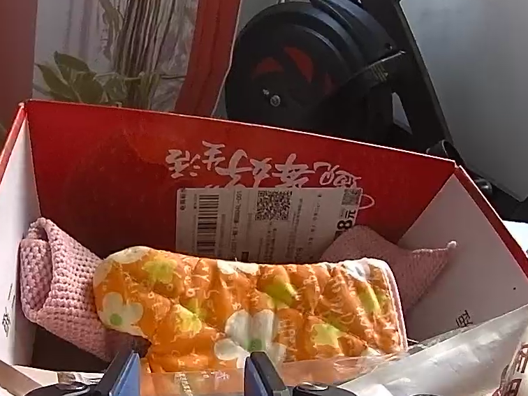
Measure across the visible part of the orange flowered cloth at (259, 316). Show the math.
Actual size ~ 17.4 cm
Edge pixels: (93, 309), (405, 324)
Apparent size = sqrt((405 - 93)**2 + (324 - 309)**2) = 312 px
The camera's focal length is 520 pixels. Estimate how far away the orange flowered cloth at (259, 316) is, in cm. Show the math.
Depth = focal length * actual size / apparent size = 520 * 17.4 / 312 = 29.0 cm
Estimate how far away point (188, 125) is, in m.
0.317
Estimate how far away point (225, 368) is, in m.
0.259
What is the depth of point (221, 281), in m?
0.287
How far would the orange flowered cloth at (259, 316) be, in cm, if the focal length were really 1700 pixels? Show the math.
Depth = focal length * actual size / apparent size = 1700 * 17.4 / 312 = 94.8 cm
